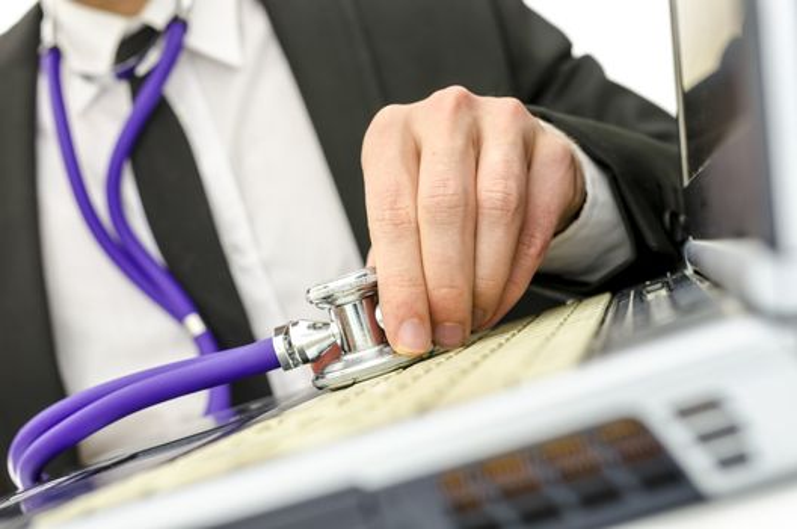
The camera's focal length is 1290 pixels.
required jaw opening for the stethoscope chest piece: 4.8 cm
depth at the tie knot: 96.0 cm
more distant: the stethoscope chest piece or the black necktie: The black necktie
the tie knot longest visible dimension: 4.4 cm
